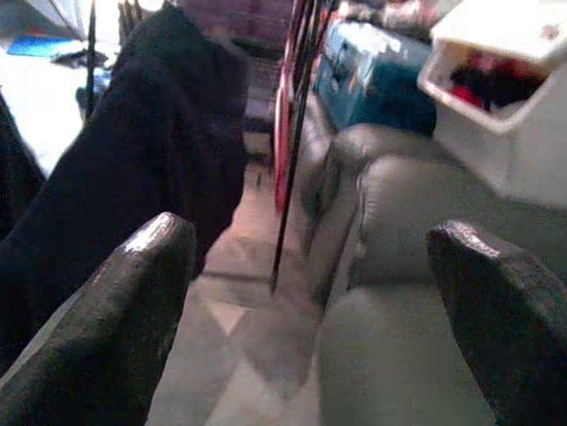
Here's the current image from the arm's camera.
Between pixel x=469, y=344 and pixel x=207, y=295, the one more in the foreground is pixel x=469, y=344.
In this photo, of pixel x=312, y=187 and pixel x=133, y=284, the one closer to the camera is pixel x=133, y=284.
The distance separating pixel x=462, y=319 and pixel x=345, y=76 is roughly 98 cm.
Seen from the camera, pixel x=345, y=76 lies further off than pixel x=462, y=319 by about 89 cm.
